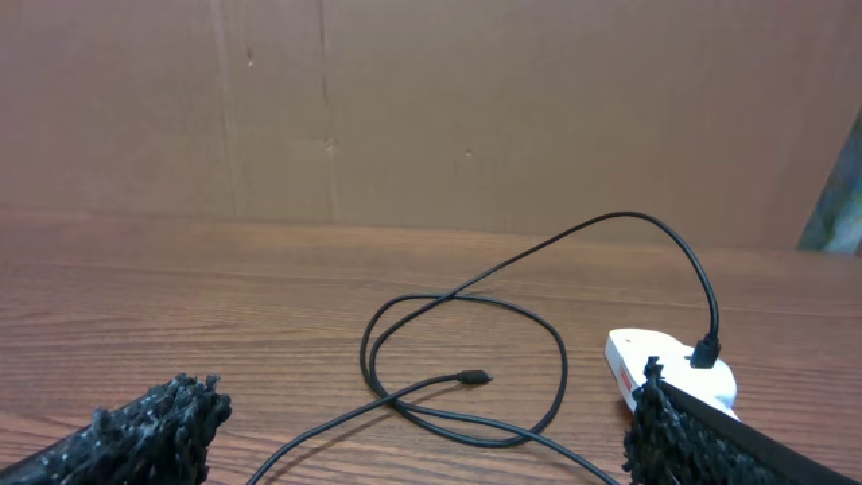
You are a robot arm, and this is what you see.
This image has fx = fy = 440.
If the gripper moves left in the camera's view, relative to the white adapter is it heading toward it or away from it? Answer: Away from it.
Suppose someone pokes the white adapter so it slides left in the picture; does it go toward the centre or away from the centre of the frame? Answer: Toward the centre.
